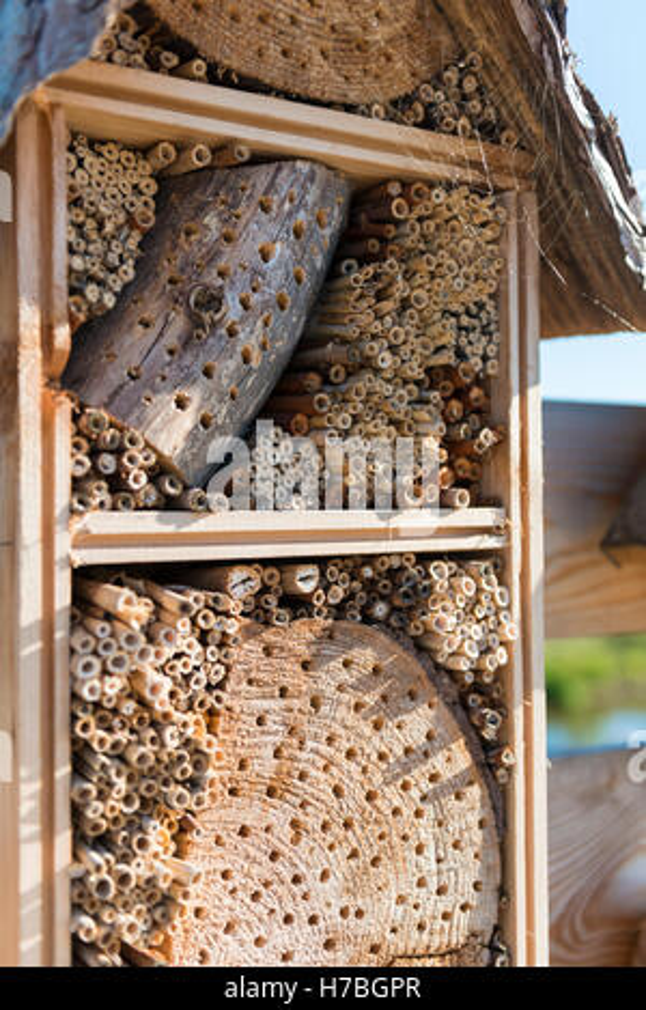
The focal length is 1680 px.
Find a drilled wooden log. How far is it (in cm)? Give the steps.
Position in the image: (339, 810)
Edges: (330, 625), (352, 961)
Apparent size = sqrt((352 - 330)^2 + (961 - 625)^2) = 337 px
Actual size: about 25.0 cm
Distance from the camera = focal length * actual size / apparent size = 1680 * 25.0 / 337 = 124.6 cm
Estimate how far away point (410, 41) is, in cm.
125.1
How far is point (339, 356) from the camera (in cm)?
126.9
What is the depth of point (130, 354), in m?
1.16
